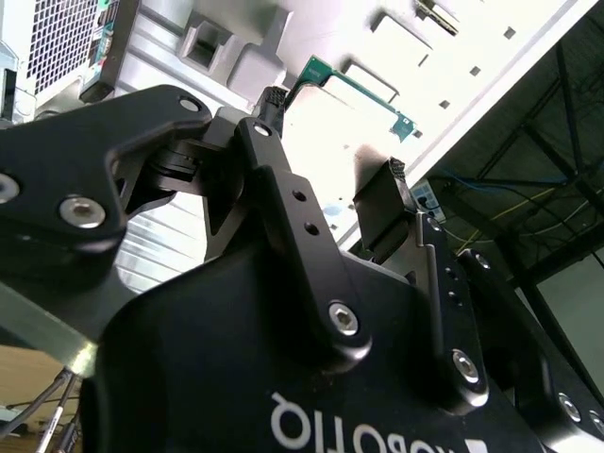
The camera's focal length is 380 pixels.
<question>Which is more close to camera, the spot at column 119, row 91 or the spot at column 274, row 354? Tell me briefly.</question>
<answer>That's the spot at column 274, row 354.</answer>
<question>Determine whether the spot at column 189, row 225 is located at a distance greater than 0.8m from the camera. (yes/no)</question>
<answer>no</answer>
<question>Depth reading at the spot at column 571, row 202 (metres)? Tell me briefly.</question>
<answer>The depth is 1.471m.</answer>
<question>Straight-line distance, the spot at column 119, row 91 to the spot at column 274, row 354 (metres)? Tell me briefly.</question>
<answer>I'd say 0.395m.</answer>
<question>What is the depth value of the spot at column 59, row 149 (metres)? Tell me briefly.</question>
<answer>I'd estimate 0.071m.</answer>
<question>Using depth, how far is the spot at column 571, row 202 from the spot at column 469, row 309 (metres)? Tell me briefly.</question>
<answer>The distance is about 1.727m.</answer>
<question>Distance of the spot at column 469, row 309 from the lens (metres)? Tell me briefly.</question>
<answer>0.095m from the camera.</answer>
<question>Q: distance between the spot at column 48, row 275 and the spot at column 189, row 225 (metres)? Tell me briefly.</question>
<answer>Around 0.454m, point to point.</answer>
